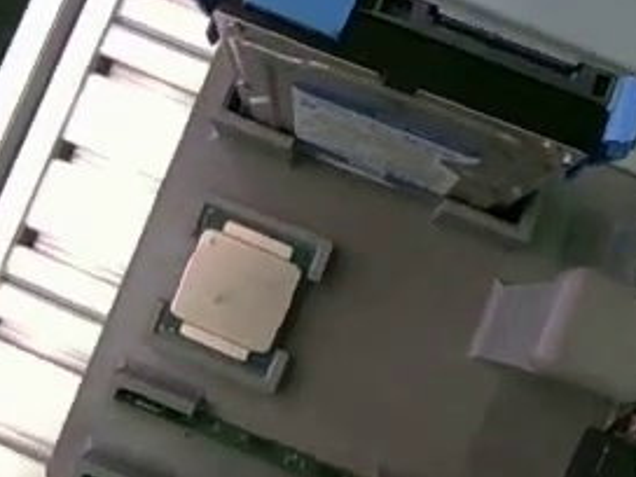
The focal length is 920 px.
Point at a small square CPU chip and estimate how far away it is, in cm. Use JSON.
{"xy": [234, 288], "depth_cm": 36.3}
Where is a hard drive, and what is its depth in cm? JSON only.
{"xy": [431, 134], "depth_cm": 26.1}
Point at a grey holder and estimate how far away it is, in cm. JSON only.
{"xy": [431, 379], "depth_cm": 37.1}
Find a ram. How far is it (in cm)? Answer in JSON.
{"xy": [284, 454], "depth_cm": 36.2}
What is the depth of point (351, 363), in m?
0.373
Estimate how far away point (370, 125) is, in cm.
28.1
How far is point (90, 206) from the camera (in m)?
0.389
